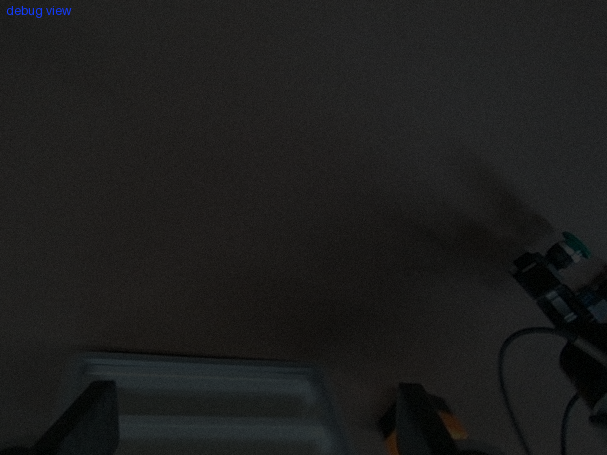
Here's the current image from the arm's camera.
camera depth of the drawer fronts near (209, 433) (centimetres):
48
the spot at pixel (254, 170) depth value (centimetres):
46
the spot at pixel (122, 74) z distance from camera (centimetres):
40
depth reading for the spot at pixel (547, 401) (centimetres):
72
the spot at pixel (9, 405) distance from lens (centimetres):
53
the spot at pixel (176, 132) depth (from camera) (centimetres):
43
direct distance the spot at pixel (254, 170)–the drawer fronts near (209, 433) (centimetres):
27
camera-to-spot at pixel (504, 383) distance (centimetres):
64
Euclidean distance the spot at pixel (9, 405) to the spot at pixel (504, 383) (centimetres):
61
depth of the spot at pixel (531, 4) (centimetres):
44
